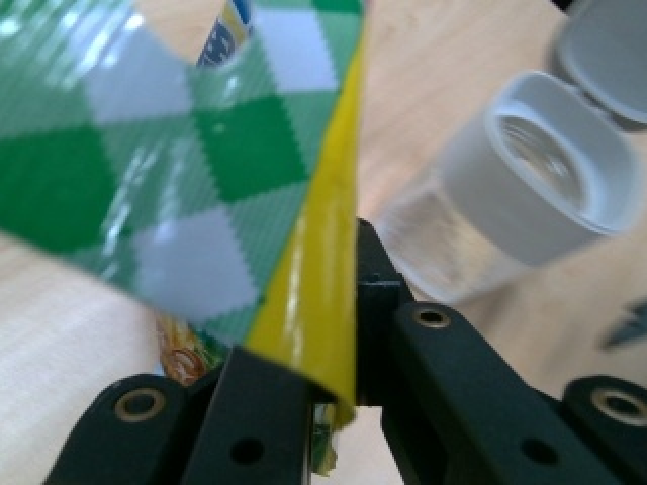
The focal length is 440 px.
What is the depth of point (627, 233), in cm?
35.0
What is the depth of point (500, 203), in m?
0.182
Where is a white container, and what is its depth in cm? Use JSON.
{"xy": [528, 190], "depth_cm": 17.1}
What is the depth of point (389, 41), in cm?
35.0
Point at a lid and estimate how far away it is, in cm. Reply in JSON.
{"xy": [631, 43], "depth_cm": 19.3}
